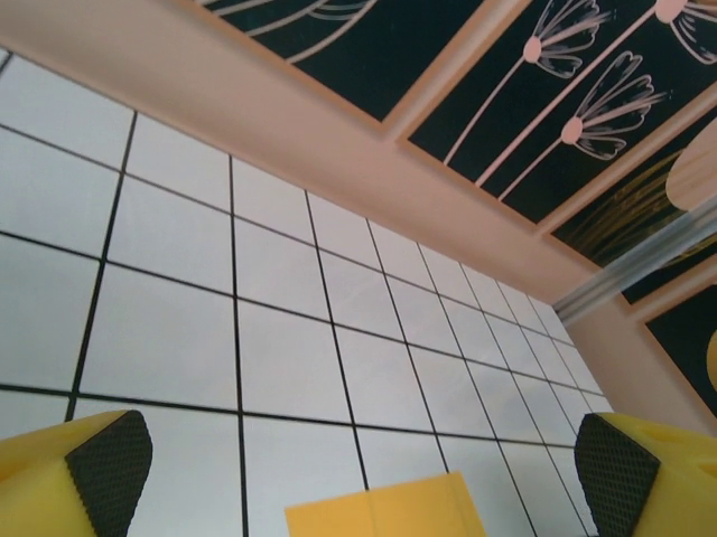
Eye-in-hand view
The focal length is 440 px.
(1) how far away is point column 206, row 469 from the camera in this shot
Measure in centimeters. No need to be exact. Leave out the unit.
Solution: 26
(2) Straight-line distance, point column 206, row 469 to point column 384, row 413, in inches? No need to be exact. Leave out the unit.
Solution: 7
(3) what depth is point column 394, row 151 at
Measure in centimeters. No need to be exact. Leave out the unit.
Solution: 56
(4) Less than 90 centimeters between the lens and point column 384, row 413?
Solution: Yes
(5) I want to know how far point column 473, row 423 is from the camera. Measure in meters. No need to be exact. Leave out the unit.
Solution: 0.46
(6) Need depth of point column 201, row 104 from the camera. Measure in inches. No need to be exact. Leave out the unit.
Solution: 18
